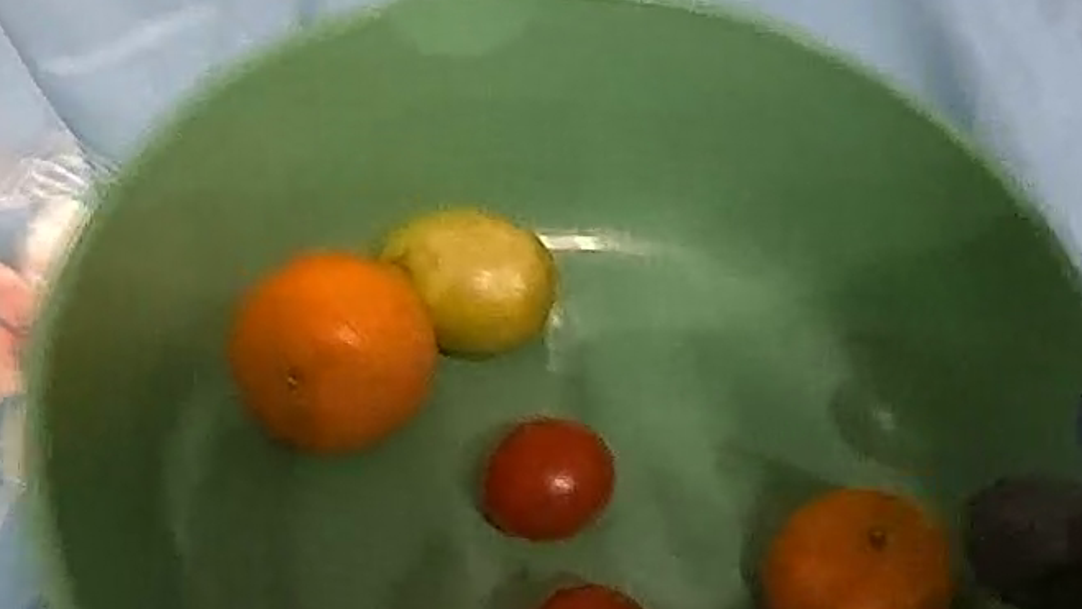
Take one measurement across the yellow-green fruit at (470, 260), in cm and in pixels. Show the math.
True size ≈ 3.8 cm
Edges: (439, 212), (524, 345)
Size in pixels = √((524 − 439)² + (345 − 212)²) = 158 px
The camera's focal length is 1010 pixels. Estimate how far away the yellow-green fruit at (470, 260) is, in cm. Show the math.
Distance = focal length × true size ÷ size in pixels = 1010 × 3.8 ÷ 158 = 24.3 cm
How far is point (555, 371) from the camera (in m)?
0.250
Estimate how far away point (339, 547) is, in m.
0.224
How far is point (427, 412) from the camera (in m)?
0.243
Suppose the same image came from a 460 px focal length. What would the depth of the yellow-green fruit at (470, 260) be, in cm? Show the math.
Distance = focal length × true size ÷ size in pixels = 460 × 3.8 ÷ 158 = 11.1 cm
